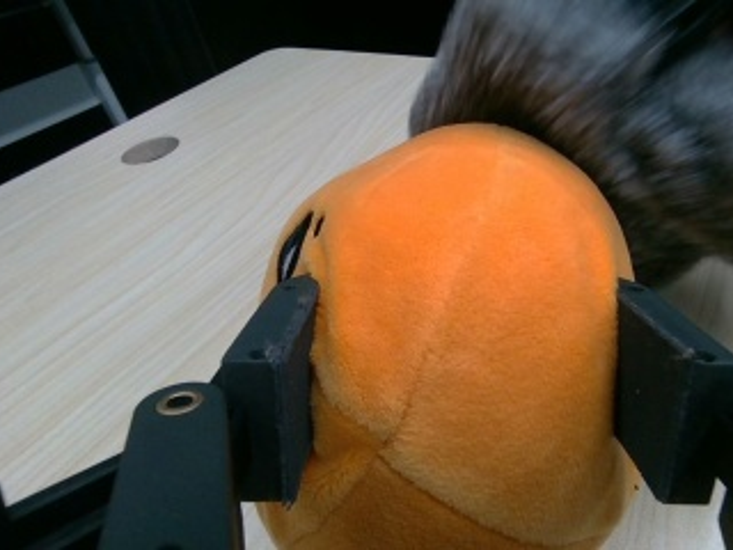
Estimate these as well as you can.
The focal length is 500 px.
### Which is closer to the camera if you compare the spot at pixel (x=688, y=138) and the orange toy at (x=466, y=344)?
the orange toy at (x=466, y=344)

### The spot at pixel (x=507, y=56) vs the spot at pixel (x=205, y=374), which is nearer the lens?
the spot at pixel (x=507, y=56)

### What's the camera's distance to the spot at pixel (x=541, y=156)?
9.6 centimeters

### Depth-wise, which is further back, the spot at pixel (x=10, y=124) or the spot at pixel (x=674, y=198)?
the spot at pixel (x=10, y=124)

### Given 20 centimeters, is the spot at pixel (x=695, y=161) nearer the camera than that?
yes

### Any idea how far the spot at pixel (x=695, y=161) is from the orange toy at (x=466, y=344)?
8.6 centimeters

